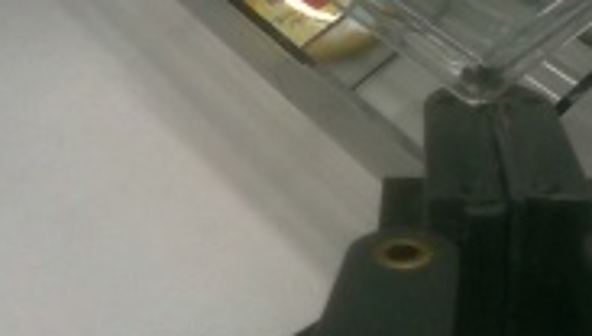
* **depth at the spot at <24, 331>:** 6.8 inches
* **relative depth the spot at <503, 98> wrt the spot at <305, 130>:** -3.4 inches
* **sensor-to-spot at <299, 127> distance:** 7.2 inches
